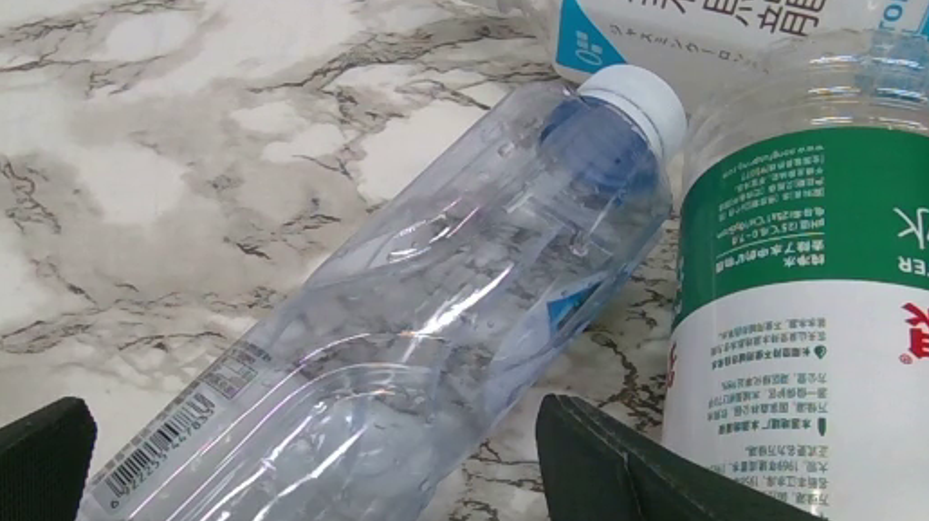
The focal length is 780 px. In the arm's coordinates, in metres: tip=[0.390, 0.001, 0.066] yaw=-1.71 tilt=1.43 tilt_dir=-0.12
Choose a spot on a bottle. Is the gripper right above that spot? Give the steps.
Bottle: at (249, 505)
Spot straight below the gripper: (323, 445)
Error right in the image ≈ -0.016 m
Error up in the image ≈ -0.011 m
Image right, in the arm's axes = (cos(yaw), sin(yaw)) = (cos(-1.71), sin(-1.71)) = (-0.139, -0.990)
Image up, in the arm's axes = (-sin(yaw), cos(yaw)) = (0.990, -0.139)
Move = error right × image right + error up × image up = -0.016 × (-0.139, -0.990) + (-0.011) × (0.990, -0.139) = (-0.009, 0.017) m
Target = tip + move = (0.390, 0.001) + (-0.009, 0.017) = (0.381, 0.018) m
Length of the move = √((-0.009)² + 0.017²) = 0.019 m
Lined up (within 0.02 m)? 0.019 < 0.02, so yes
